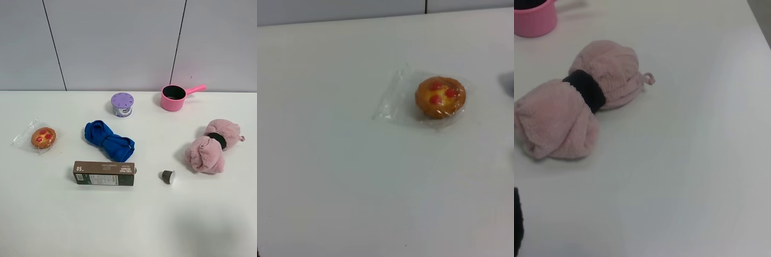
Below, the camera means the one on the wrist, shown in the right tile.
The straight-line distance between the gripper tips and the roll at pixel x=576, y=98 is 30 centimetres.
